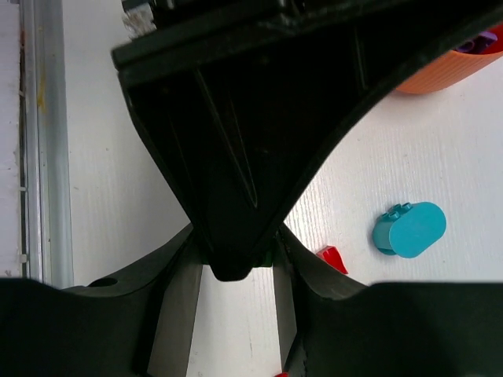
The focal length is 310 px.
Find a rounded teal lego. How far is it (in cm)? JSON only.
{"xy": [409, 228], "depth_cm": 28.6}
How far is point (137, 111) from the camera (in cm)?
8.7
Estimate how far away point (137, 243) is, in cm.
29.0
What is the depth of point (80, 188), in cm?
29.0
